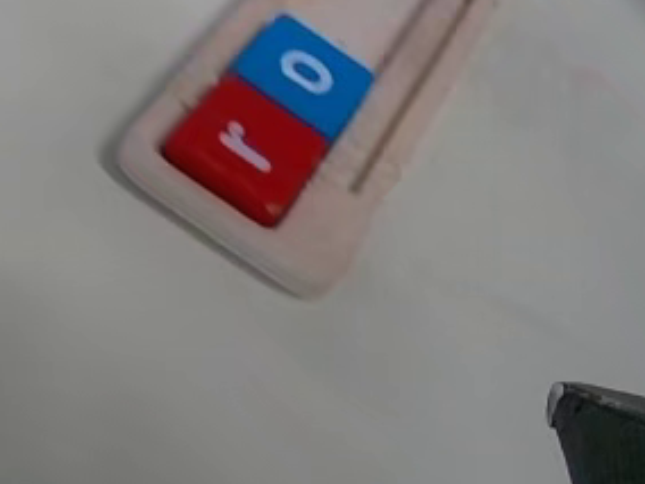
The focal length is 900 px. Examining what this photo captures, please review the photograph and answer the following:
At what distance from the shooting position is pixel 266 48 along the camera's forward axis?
24.0cm

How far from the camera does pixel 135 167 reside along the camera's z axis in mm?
204

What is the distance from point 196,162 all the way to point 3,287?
58 mm

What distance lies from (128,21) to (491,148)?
0.10 metres

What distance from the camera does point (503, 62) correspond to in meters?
0.28

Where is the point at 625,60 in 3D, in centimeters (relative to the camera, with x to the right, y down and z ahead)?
(9.4, -5.6, 31.1)

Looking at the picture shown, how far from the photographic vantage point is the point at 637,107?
0.30m

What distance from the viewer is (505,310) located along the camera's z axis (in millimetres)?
232

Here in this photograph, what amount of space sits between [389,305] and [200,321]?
49 mm

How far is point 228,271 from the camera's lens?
7.93 inches

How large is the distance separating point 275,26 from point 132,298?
0.10 metres

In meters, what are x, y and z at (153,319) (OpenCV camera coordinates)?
(-0.035, 0.016, 0.185)

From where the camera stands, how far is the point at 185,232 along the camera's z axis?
7.94 inches

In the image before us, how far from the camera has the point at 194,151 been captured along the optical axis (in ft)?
0.69

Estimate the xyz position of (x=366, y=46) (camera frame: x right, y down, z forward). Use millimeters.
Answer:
(11, -54, 262)

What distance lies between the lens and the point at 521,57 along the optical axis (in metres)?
0.29
